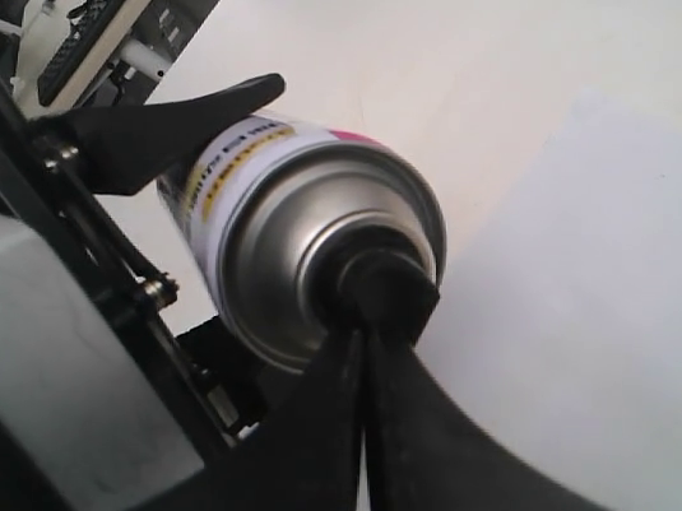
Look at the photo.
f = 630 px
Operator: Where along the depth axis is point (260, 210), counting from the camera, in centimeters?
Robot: about 14.9 centimeters
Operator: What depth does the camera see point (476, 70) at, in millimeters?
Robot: about 392 millimeters
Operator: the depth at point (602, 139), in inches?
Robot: about 11.9 inches
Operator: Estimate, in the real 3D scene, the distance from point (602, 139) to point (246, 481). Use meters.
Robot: about 0.285 meters
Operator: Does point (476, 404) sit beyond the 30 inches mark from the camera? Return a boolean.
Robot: false
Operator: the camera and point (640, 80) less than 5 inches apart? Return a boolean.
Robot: false
